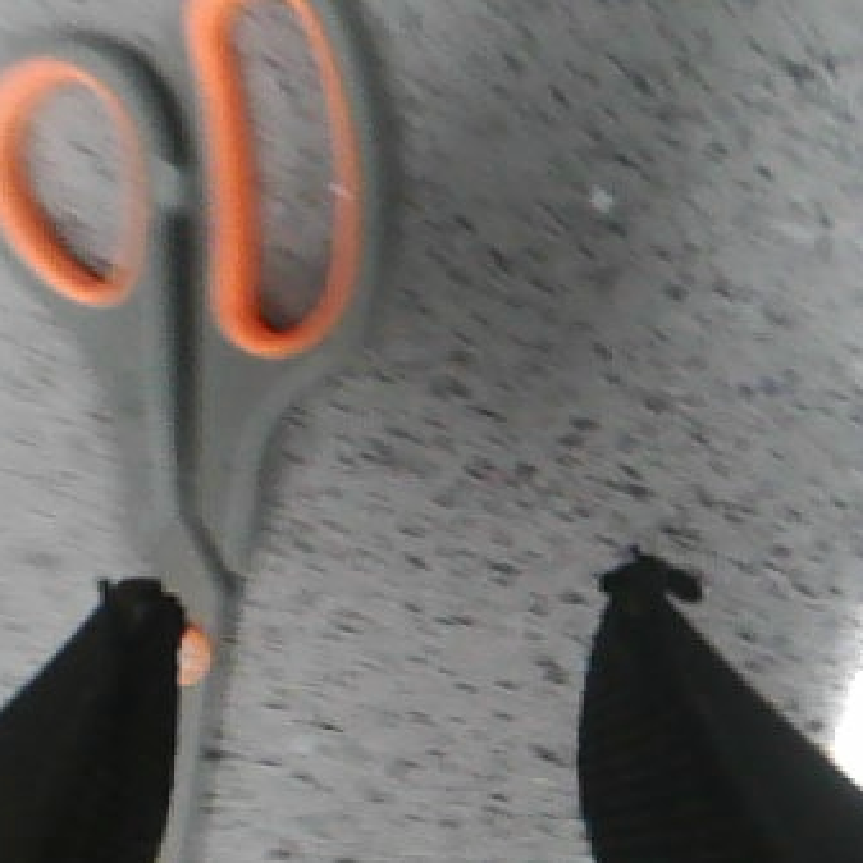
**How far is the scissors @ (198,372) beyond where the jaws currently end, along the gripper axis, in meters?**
around 0.097 m

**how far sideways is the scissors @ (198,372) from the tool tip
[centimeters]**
left by 3.0 cm

